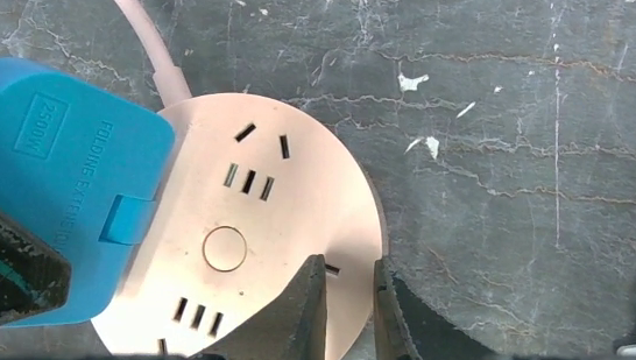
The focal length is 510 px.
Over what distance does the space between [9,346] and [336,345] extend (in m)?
0.148

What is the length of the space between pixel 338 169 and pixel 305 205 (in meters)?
0.015

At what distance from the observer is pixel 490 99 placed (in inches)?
6.95

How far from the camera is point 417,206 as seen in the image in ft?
0.585

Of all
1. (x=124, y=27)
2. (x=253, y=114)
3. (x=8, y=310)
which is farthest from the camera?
(x=124, y=27)

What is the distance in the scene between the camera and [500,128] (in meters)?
0.175

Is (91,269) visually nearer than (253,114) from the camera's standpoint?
Yes

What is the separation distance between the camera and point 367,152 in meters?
0.185

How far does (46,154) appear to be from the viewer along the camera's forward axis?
0.124m

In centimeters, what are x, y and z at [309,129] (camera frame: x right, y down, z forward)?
(-0.2, -1.5, 15.9)

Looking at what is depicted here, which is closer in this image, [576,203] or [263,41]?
[576,203]

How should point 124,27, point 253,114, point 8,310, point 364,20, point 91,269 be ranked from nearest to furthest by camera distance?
point 8,310, point 91,269, point 253,114, point 364,20, point 124,27

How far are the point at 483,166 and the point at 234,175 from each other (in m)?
0.086

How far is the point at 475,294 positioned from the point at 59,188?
0.428 ft

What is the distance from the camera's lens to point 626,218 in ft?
0.526

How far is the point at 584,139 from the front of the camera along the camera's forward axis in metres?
0.167

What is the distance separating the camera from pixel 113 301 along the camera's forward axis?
167mm

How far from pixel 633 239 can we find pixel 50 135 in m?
0.174

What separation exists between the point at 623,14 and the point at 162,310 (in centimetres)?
18.5

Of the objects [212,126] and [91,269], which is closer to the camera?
[91,269]

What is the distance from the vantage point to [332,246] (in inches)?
6.04

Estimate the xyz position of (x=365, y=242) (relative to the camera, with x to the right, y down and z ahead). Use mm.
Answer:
(14, 19, 151)

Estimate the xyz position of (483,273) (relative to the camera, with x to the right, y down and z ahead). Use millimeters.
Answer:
(58, 32, 170)
